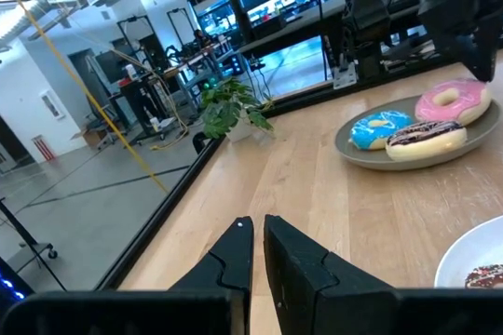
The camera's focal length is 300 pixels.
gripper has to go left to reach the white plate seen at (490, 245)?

Nope.

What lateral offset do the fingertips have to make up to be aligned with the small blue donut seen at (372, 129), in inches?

Right: 8 in.

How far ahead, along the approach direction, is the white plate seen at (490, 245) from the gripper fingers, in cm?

~10 cm.

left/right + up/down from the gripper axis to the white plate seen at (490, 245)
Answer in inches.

Right: 8 in, down: 3 in.

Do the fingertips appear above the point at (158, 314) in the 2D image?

Yep.

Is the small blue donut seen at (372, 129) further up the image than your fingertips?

Yep.

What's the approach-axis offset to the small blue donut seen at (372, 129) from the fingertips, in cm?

~32 cm.

